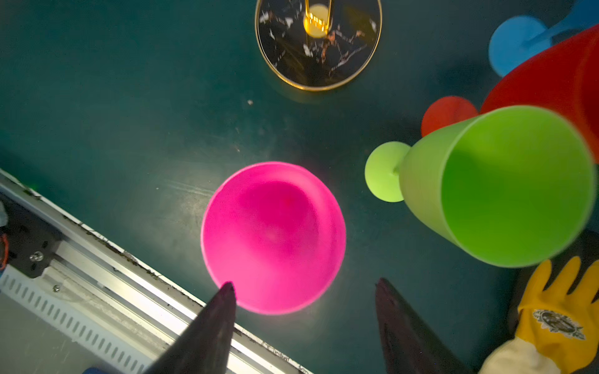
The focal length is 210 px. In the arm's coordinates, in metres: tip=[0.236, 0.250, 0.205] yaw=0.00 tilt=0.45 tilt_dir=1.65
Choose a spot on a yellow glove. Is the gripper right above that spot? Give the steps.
Yellow glove: at (551, 311)
Spot straight below the gripper: (304, 208)
Error right in the image: about 0.298 m
Error up in the image: about -0.114 m
Image right, in the arm's axes = (cos(yaw), sin(yaw)) = (cos(0.00), sin(0.00)) = (1.000, 0.000)
Image up, in the arm's axes = (-sin(yaw), cos(yaw)) = (0.000, 1.000)
Move = error right * image right + error up * image up = 0.298 * (1.000, 0.000) + (-0.114) * (0.000, 1.000) = (0.298, -0.114) m
Goal = tip + move = (0.236, 0.250) + (0.298, -0.114) = (0.534, 0.136) m
Distance to move = sqrt(0.298^2 + (-0.114)^2) = 0.319 m
Lined up (within 0.02 m)? 0.319 >= 0.02, so no
